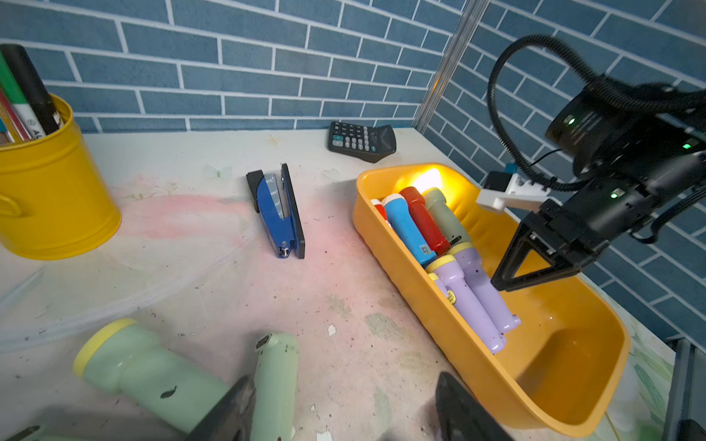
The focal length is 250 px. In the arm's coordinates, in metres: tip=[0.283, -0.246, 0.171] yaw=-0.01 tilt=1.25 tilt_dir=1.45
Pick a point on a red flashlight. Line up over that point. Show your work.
Red flashlight: pixel (435, 237)
Spot straight below the gripper: (293, 433)
Gap right in the image ≈ 0.174 m
Gap up in the image ≈ 0.219 m
Image right, in the arm's axes = (cos(yaw), sin(yaw)) = (cos(-0.01), sin(-0.01)) = (1.000, -0.010)
Image up, in the arm's axes = (-sin(yaw), cos(yaw)) = (0.010, 1.000)
Move = gap right × image right + gap up × image up = 0.174 × (1.000, -0.010) + 0.219 × (0.010, 1.000) = (0.176, 0.217) m
Target = tip + move = (0.283, -0.246) + (0.176, 0.217) = (0.459, -0.029) m
Length of the move = √(0.176² + 0.217²) = 0.279 m
Lined up before moving (within 0.02 m)? 0.279 ≥ 0.02, so no
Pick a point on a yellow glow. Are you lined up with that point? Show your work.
Yellow glow: pixel (427, 181)
Spot straight below the gripper: (293, 433)
Gap right in the image ≈ 0.192 m
Gap up in the image ≈ 0.348 m
Image right, in the arm's axes = (cos(yaw), sin(yaw)) = (cos(-0.01), sin(-0.01)) = (1.000, -0.010)
Image up, in the arm's axes = (-sin(yaw), cos(yaw)) = (0.010, 1.000)
Move = gap right × image right + gap up × image up = 0.192 × (1.000, -0.010) + 0.348 × (0.010, 1.000) = (0.195, 0.346) m
Target = tip + move = (0.283, -0.246) + (0.195, 0.346) = (0.478, 0.100) m
Length of the move = √(0.195² + 0.346²) = 0.397 m
Lined up (within 0.02 m)? 0.397 ≥ 0.02, so no
